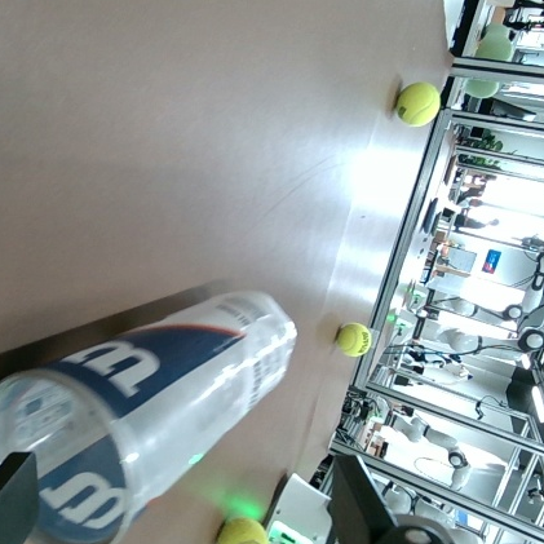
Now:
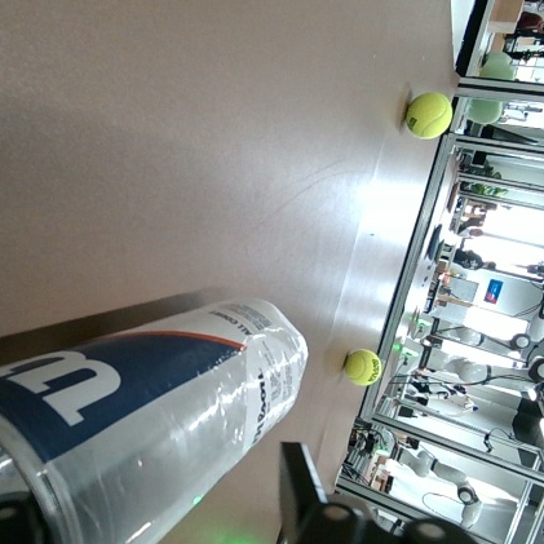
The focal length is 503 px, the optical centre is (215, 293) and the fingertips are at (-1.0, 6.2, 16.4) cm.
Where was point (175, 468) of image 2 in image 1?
[194, 427]
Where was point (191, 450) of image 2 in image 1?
[204, 414]
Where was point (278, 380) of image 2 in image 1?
[270, 360]
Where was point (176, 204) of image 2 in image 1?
[188, 215]
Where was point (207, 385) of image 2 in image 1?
[216, 366]
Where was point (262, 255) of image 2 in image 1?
[260, 248]
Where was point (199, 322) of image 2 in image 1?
[209, 315]
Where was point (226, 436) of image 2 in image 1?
[229, 404]
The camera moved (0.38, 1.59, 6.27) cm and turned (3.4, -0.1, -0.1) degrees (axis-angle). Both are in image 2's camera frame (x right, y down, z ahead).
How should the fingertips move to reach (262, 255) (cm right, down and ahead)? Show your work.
Same point in image 1: (260, 248)
Lens distortion: small
Corrected for the turn = (260, 248) rotated by (-3.4, 0.1, 0.1) degrees = (261, 278)
Parallax in y = 278 - 255 = 23 px
Pixels from centre = 278 - 293 = -15 px
Depth = (focal length * move down - pixels from centre * move ahead) / parallax = (503 * 1.59 - (-15) * 6.27) / 23 = (799.77 - (-94.05)) / 23 = 893.82 / 23 = 38.9 cm
Right of the camera = (x - centre x) * depth / focal length = (262 - 215) * 38.9 / 503 = 3.6 cm
Down from the camera = (y - centre y) * depth / focal length = (255 - 293) * 38.9 / 503 = -2.9 cm
Offset = (right, down, depth) - fingertips = (3.6, -2.9, 38.9) - (-1.0, 6.2, 16.4) = (4.6, -9.1, 22.5) cm
Between the fingers? no
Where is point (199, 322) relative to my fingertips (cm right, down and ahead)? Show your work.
Same point in image 1: (209, 315)
Lens distortion: small
Corrected for the turn = (209, 315) rotated by (-3.4, 0.1, 0.1) degrees = (210, 345)
Parallax in y = 345 - 322 = 23 px
Pixels from centre = 345 - 293 = 52 px
Depth = (focal length * move down - pixels from centre * move ahead) / parallax = (503 * 1.59 - 52 * 6.27) / 23 = (799.77 - 326.04) / 23 = 473.73 / 23 = 20.6 cm
Right of the camera = (x - centre x) * depth / focal length = (199 - 215) * 20.6 / 503 = -0.7 cm
Down from the camera = (y - centre y) * depth / focal length = (322 - 293) * 20.6 / 503 = 1.2 cm
Offset = (right, down, depth) - fingertips = (-0.7, 1.2, 20.6) - (-1.0, 6.2, 16.4) = (0.3, -5.0, 4.2) cm
Between the fingers? no
